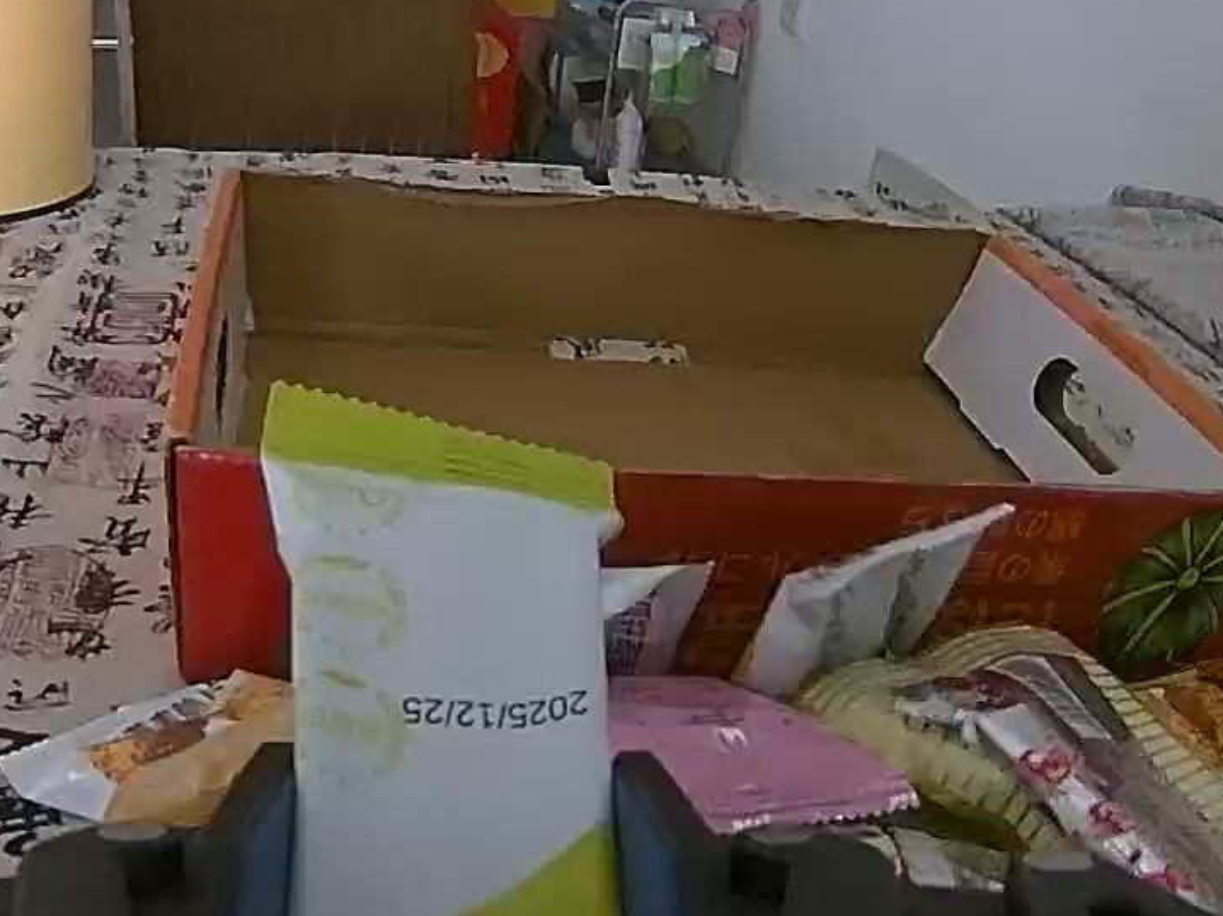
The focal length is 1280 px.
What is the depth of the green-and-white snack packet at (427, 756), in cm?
13.9
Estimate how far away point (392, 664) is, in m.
0.136
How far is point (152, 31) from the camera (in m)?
1.163
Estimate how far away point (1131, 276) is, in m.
0.709
